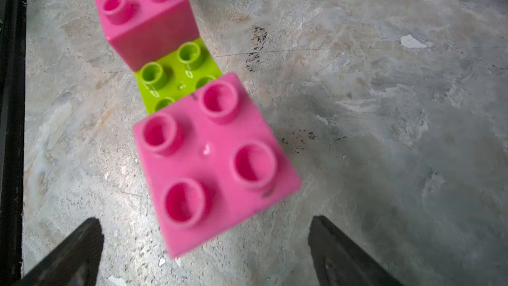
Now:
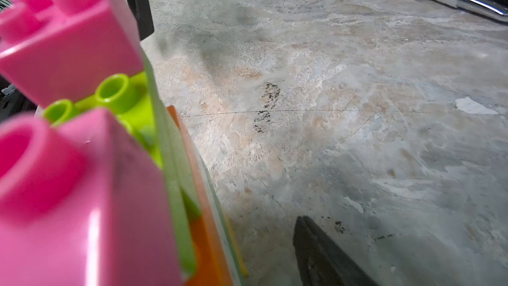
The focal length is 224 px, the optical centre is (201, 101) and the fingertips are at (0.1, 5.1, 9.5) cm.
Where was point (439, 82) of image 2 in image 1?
[392, 22]
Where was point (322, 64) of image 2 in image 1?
[303, 7]
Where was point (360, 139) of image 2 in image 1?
[330, 72]
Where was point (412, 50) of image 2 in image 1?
out of view
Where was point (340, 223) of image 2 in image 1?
[312, 133]
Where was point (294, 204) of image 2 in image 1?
[279, 124]
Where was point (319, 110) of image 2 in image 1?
[299, 50]
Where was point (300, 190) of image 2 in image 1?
[284, 113]
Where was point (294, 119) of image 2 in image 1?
[279, 58]
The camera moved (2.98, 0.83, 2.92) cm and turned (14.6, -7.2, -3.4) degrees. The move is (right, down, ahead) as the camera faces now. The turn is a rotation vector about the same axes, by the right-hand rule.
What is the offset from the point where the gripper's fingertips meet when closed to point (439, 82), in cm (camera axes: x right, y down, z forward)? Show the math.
In image 1: (392, 22)
Lens distortion: small
With the camera's turn undone = (392, 22) rotated by (-14.6, 7.2, 3.4) degrees = (437, 89)
Parallax in y = 89 − 82 = 7 px, too small to triangulate
Estimated depth ≈ 18.0 cm
Right of the camera = (x − centre x) × depth / focal length = (439 − 201) × 18.0 / 224 = 19.1 cm
Down from the camera = (y − centre y) × depth / focal length = (82 − 101) × 18.0 / 224 = -1.5 cm
Offset = (right, down, depth) − fingertips = (19.1, -1.5, 18.0) − (0.1, 5.1, 9.5) = (19.0, -6.6, 8.5) cm
Would closing now pinch that exact spot? no
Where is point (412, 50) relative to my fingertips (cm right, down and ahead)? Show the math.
In image 1: out of view, so can't triangulate
Estimated depth ≈ 20.8 cm
Right of the camera ≈ 19.5 cm
Down from the camera ≈ -4.4 cm
Offset = (right, down, depth) − fingertips = (19.5, -4.4, 20.8) − (0.1, 5.1, 9.5) = (19.4, -9.5, 11.3) cm
Would closing now pinch that exact spot? no
